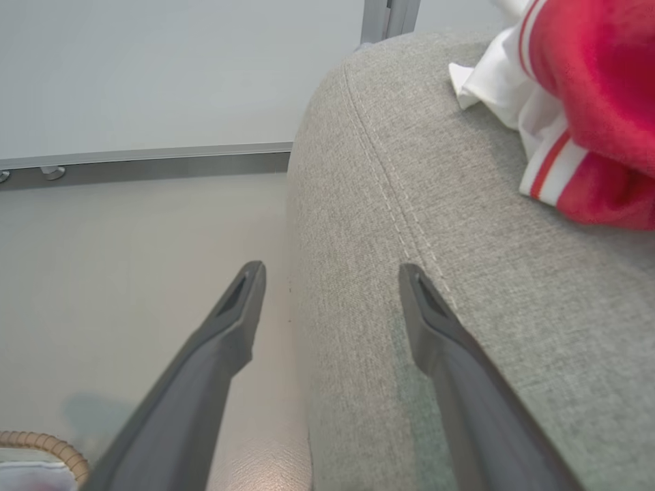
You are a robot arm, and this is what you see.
Tell me how far into the scene the spot at (604, 468) sits, measured from the camera. [centimetres] Reply in plain English. Looks like 8.2 cm.
which one is more distant the spot at (161, 346) or the spot at (184, 213)
Reply in plain English. The spot at (184, 213) is farther.
How far away from the viewer does the spot at (467, 108) sit (centimetres)? Reply in plain English. Approximately 16.7 cm.
dist the spot at (43, 444) to the spot at (161, 346) (centimetres)? Reply in plain English. Looks like 21.4 cm.
how far between the spot at (184, 213) and the spot at (467, 108)
[centimetres] Reply in plain English. About 54.1 cm, straight-line.
The spot at (604, 468) is how far from the spot at (608, 185) (centimetres)? Reply in plain English. Straight line: 8.0 cm.
Tell me whether the spot at (41, 345) is closer to the camera than the spot at (608, 185). Nope
Find the depth of the spot at (43, 444). [centimetres] Reply in plain English. That's 23.6 cm.
